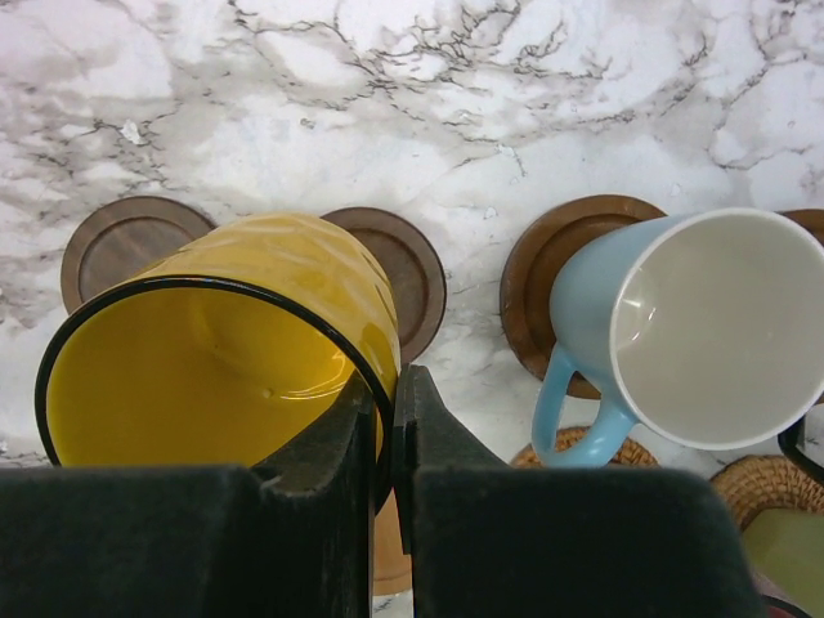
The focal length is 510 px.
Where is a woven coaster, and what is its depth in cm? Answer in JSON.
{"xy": [753, 486], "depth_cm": 28.8}
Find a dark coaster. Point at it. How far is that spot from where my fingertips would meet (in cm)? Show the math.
Where the fingertips would meet: at (391, 373), depth ≈ 14.9 cm
Dark coaster: at (573, 224), depth ≈ 26.4 cm
Forward = object depth - fingertip depth = 26.4 - 14.9 = 11.5 cm
Right of the fingertips ≈ 9.0 cm
Down from the fingertips ≈ -6.3 cm
Distance = √(forward² + right² + down²) = √(11.5² + 9.0² + (-6.3)²) = 15.9 cm
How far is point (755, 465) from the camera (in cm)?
28.8
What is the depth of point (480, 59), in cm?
26.3
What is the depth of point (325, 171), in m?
0.265
